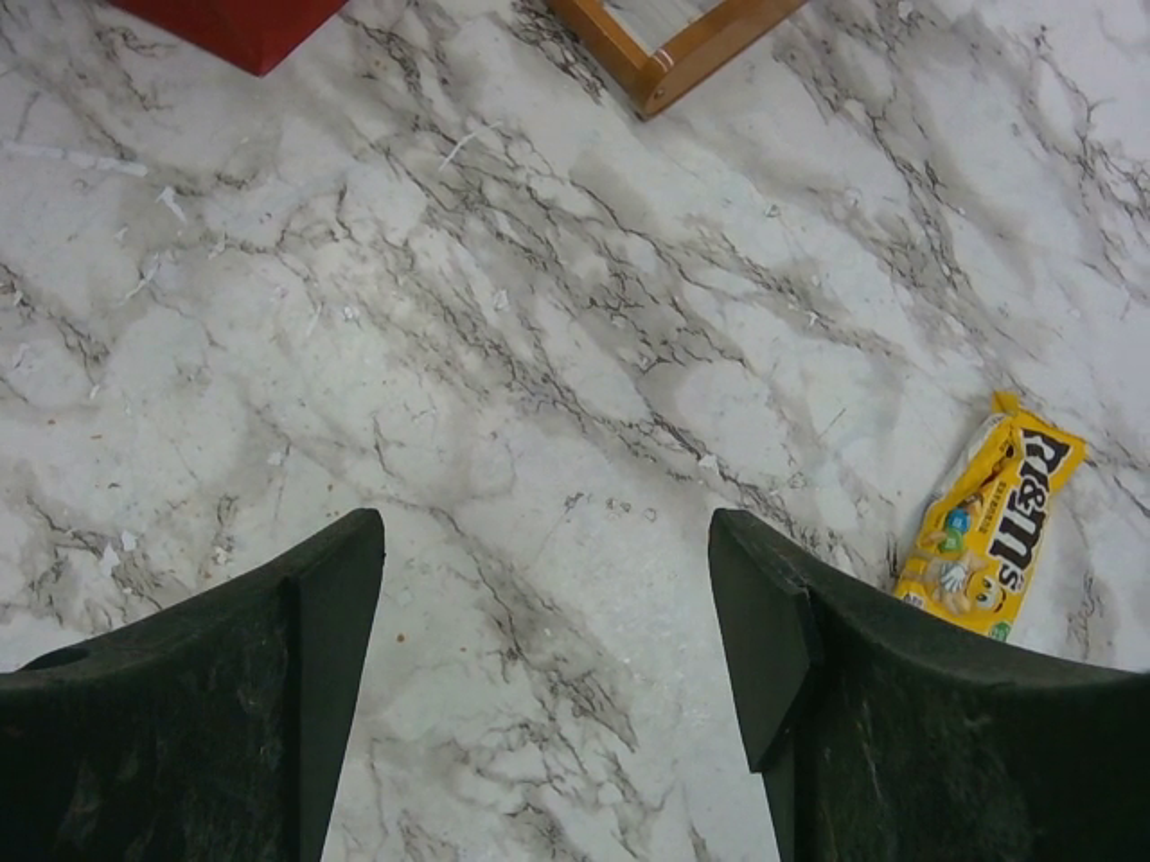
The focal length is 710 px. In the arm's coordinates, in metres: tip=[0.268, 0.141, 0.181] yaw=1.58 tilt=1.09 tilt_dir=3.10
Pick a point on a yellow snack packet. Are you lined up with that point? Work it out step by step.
Yellow snack packet: at (967, 570)
Where the gripper would land if lowered straight down: (514, 554)
Offset right in the picture ≈ 0.198 m
Offset up in the picture ≈ -0.009 m
Picture right, in the arm's axes = (cos(yaw), sin(yaw)) = (cos(1.58), sin(1.58)) = (-0.009, 1.000)
Picture up, in the arm's axes = (-sin(yaw), cos(yaw)) = (-1.000, -0.009)
Move = offset right × picture right + offset up × picture up = 0.198 × (-0.009, 1.000) + (-0.009) × (-1.000, -0.009) = (0.007, 0.198) m
New position = tip + move = (0.268, 0.141) + (0.007, 0.198) = (0.275, 0.339) m
Length of the move = √(0.007² + 0.198²) = 0.198 m
Lined up (within 0.02 m)? 0.198 ≥ 0.02, so no
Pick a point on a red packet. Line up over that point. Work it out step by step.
Red packet: at (254, 35)
Where the gripper would land if lowered straight down: (514, 554)
Offset right in the picture ≈ -0.123 m
Offset up in the picture ≈ 0.232 m
Picture right, in the arm's axes = (cos(yaw), sin(yaw)) = (cos(1.58), sin(1.58)) = (-0.009, 1.000)
Picture up, in the arm's axes = (-sin(yaw), cos(yaw)) = (-1.000, -0.009)
Move = offset right × picture right + offset up × picture up = -0.123 × (-0.009, 1.000) + 0.232 × (-1.000, -0.009) = (-0.231, -0.125) m
New position = tip + move = (0.268, 0.141) + (-0.231, -0.125) = (0.037, 0.016) m
Length of the move = √((-0.231)² + (-0.125)²) = 0.263 m
Lined up before moving (within 0.02 m)? 0.263 ≥ 0.02, so no
